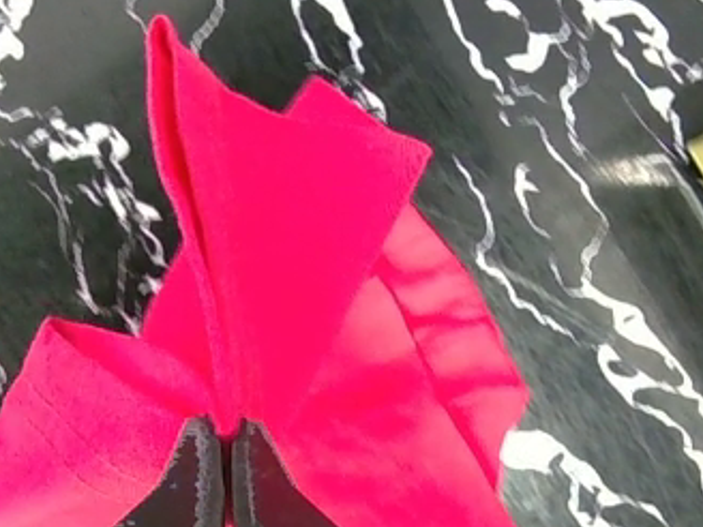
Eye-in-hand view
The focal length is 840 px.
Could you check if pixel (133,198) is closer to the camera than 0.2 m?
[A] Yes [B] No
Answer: B
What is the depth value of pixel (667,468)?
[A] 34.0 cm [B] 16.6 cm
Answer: A
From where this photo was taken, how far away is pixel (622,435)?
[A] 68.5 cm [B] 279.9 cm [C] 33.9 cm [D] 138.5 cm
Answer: C
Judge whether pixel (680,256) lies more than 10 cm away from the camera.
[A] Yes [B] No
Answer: A
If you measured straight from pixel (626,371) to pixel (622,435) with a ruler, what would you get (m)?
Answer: 0.025 m.
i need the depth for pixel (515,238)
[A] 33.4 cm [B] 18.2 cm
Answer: A
